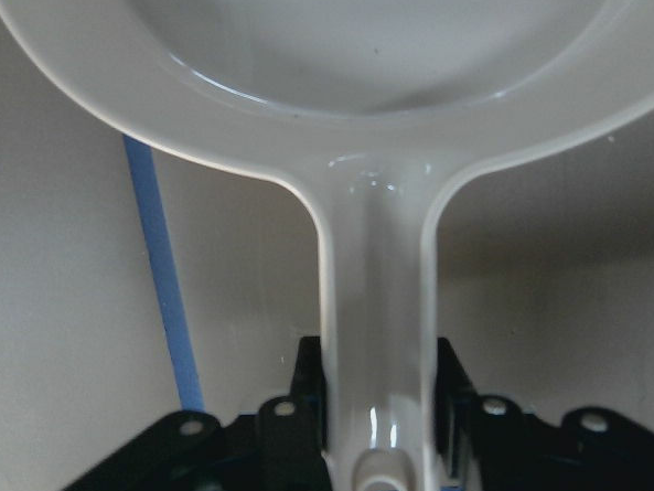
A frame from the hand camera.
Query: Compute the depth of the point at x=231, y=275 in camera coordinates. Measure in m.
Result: 0.204 metres or so.
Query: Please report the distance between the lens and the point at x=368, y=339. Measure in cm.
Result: About 14.1 centimetres from the camera.
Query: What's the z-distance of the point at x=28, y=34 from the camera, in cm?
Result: I'd estimate 14.1 centimetres.
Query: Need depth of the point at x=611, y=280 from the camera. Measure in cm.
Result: Looks like 19.8 centimetres.
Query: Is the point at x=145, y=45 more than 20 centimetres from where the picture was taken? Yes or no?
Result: no
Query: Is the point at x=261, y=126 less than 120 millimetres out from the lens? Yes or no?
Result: no
